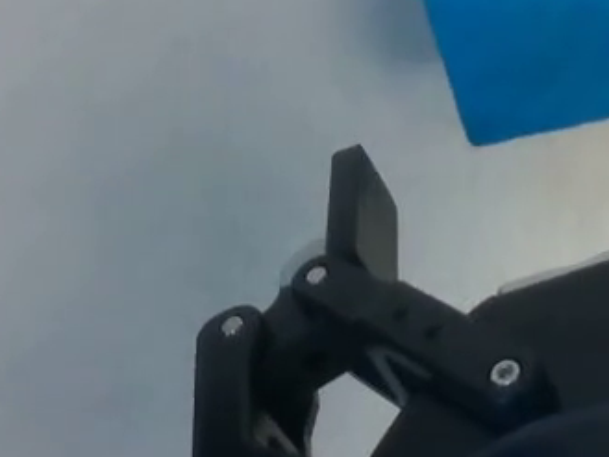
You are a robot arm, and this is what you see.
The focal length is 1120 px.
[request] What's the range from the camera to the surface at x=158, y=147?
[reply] It's roughly 369 millimeters from the lens.
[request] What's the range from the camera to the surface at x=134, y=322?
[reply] It's roughly 419 millimeters from the lens.
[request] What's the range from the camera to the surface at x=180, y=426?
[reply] It's roughly 452 millimeters from the lens.
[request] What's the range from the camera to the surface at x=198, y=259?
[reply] It's roughly 396 millimeters from the lens.
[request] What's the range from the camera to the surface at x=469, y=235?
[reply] It's roughly 375 millimeters from the lens.
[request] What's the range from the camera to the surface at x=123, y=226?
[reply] It's roughly 391 millimeters from the lens.
